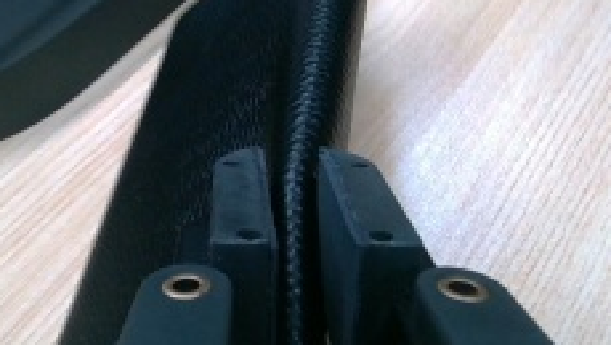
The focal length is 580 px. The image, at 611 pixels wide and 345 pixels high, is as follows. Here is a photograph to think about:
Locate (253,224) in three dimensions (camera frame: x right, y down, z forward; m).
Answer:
(-0.008, 0.007, 0.083)

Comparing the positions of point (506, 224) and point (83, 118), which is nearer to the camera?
point (506, 224)

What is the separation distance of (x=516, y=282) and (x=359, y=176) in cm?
7.9

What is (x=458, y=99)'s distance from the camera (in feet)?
0.655

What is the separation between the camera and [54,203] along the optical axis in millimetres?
204

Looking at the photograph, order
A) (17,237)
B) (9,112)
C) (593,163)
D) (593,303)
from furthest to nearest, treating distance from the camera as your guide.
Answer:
(9,112), (17,237), (593,163), (593,303)

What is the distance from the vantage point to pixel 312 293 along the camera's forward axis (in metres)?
0.094

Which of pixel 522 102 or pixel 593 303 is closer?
pixel 593 303

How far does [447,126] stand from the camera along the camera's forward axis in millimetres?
193

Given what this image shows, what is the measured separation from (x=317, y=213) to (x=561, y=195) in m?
0.093

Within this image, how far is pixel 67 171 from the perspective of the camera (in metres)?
0.214

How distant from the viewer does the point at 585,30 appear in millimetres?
209

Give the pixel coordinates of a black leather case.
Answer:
(256, 72)

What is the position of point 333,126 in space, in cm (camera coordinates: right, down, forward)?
(0.6, -1.1, 13.2)

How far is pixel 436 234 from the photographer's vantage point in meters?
0.169

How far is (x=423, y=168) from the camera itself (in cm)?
18.4

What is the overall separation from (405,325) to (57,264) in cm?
14.5

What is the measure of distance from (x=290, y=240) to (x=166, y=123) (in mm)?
102
